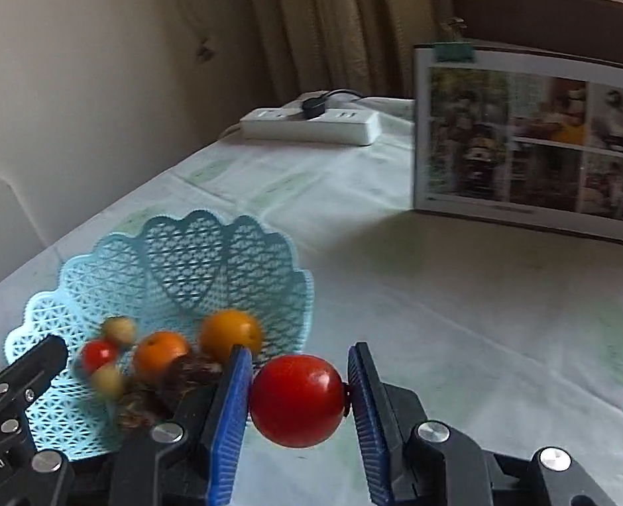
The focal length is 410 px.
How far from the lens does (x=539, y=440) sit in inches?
6.94

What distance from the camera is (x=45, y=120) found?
23.13 inches

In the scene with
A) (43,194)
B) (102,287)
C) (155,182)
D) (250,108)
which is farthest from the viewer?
(250,108)

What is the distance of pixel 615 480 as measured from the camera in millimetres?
143

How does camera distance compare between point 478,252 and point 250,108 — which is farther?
point 250,108

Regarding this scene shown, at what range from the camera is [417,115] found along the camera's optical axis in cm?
31.7

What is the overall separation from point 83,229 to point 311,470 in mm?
391

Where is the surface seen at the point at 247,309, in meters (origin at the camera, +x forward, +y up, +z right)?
(0.276, -0.039, -0.044)

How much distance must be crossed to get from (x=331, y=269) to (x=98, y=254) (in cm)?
18.5

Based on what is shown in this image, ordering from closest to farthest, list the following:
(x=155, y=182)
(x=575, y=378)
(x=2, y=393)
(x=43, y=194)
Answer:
(x=2, y=393)
(x=575, y=378)
(x=155, y=182)
(x=43, y=194)

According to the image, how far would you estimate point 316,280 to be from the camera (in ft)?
1.00

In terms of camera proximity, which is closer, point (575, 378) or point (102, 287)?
point (575, 378)

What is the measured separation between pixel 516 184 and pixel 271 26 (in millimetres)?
664

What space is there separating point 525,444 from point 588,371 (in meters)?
0.07

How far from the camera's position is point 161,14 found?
0.66 m

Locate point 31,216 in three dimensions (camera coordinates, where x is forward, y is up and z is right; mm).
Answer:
(628, 68, -521)

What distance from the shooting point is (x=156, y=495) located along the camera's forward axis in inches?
2.18

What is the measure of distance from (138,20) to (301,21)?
0.32m

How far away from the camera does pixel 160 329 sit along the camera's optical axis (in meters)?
0.29

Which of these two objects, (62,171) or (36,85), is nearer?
(36,85)

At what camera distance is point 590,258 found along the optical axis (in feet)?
0.87

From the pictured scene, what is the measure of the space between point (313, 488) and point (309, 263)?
17.6 cm

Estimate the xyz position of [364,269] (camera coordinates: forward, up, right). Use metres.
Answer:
(0.304, -0.013, 0.040)
